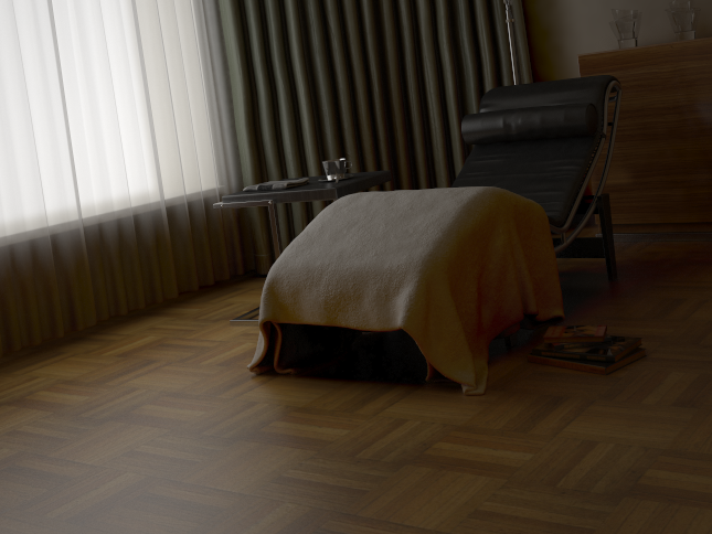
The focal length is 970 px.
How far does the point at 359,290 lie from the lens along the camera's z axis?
2880 mm

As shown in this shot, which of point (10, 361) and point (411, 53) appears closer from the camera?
point (10, 361)

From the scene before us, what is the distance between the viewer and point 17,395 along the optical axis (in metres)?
3.34

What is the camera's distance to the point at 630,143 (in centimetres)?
446

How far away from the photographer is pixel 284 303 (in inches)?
120

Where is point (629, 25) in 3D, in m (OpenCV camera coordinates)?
(1.27, -1.12, 4.44)

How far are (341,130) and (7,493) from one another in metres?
2.76

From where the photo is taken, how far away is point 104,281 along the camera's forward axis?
4158 millimetres

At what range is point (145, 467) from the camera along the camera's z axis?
2527 mm

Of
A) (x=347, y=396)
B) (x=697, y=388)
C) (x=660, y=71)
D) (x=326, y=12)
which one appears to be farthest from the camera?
(x=326, y=12)

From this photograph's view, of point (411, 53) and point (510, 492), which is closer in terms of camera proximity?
point (510, 492)

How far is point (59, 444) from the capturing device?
2789 millimetres

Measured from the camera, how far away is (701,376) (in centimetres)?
265

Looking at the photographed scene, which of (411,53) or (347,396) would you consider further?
(411,53)

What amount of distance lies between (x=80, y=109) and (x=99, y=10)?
1.45 feet

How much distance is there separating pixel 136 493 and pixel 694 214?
2.96 metres

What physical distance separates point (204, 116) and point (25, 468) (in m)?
2.32

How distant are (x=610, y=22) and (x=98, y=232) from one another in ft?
8.26

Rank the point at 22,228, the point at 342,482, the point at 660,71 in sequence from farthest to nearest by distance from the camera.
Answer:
the point at 660,71 > the point at 22,228 > the point at 342,482

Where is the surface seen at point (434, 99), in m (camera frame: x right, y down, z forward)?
(0.40, -0.85, 4.89)

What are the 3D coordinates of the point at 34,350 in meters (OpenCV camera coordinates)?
(-1.29, 0.33, 3.96)

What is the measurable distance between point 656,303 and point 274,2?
233cm

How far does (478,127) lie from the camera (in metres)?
4.04
